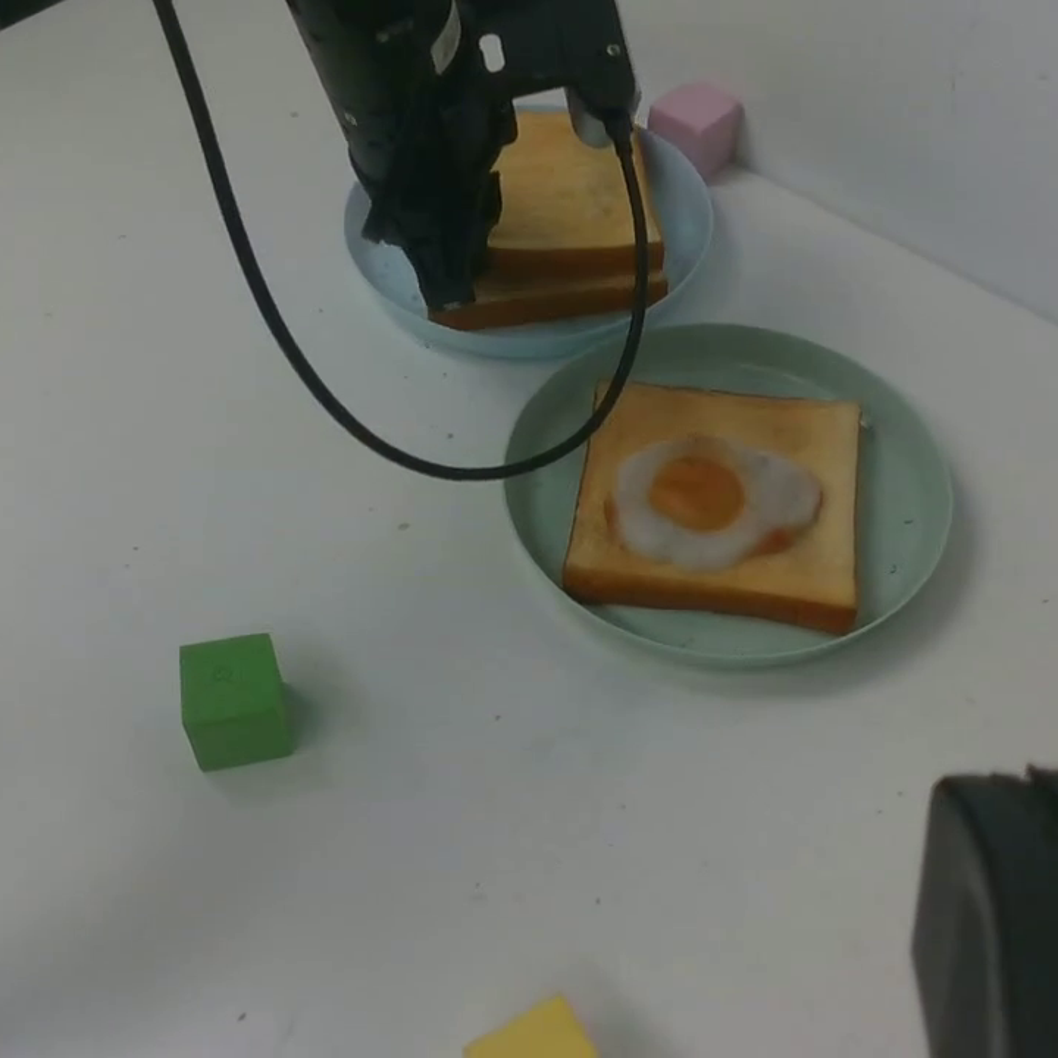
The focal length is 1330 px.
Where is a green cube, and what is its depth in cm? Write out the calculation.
Pixel: (235, 717)
Opposite edges: (220, 641), (245, 763)
Span in the image = √((245 − 220)² + (763 − 641)²) = 125 px
Real span ≈ 4.7 cm
Depth = focal length × real span / span in the image = 1330 × 4.7 / 125 = 50.0 cm
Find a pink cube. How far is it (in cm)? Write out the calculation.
Pixel: (700, 112)
Opposite edges: (669, 92), (733, 150)
Span in the image = √((733 − 669)² + (150 − 92)²) = 86 px
Real span ≈ 4.6 cm
Depth = focal length × real span / span in the image = 1330 × 4.6 / 86 = 71.1 cm
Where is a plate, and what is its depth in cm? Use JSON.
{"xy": [726, 357], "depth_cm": 62.2}
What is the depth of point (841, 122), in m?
0.665
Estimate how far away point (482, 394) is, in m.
0.625
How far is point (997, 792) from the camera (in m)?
0.103
